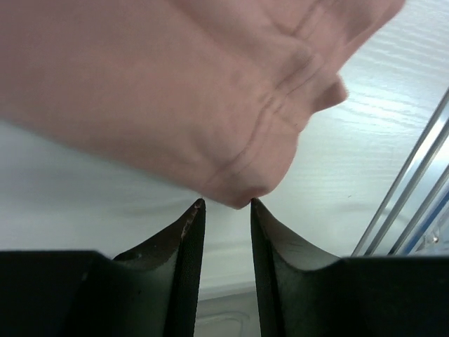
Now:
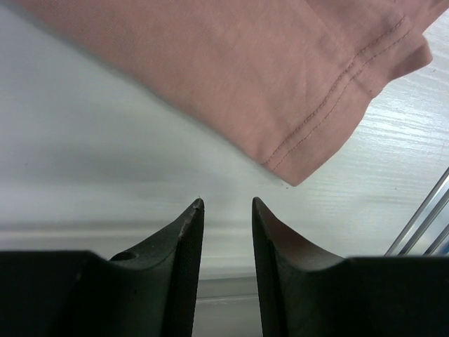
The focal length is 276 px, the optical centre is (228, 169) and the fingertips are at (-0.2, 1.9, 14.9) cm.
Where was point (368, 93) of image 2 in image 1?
[294, 127]
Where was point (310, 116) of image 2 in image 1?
[240, 150]
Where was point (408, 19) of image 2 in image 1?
[320, 55]
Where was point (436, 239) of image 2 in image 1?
[398, 239]
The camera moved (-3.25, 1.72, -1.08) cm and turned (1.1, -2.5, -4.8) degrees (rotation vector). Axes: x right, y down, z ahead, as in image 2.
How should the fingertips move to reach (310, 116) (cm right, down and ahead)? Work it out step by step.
Same point in image 1: (240, 150)
Lens distortion: small
With the camera's turn undone = (240, 150) rotated by (-1.1, 2.5, 4.8) degrees = (253, 157)
Parallax in x = 253 - 310 = -57 px
Pixels from centre = 253 - 228 = 25 px
Depth = (focal length × move right - pixels from centre × move ahead) / parallax = (276 × (-3.25) - 25 × (-1.08)) / (-57) = (-897 - (-27)) / (-57) = -870 / (-57) = 15.3 cm
Right of the camera = (x - centre x) × depth / focal length = (310 - 228) × 15.3 / 276 = 4.5 cm
Down from the camera = (y - centre y) × depth / focal length = (116 - 169) × 15.3 / 276 = -2.9 cm
From the fingertips = (right, down, depth) - fingertips = (4.5, -2.9, 15.3) - (-0.2, 1.9, 14.9) = (4.7, -4.8, 0.4) cm
Between the fingers? no
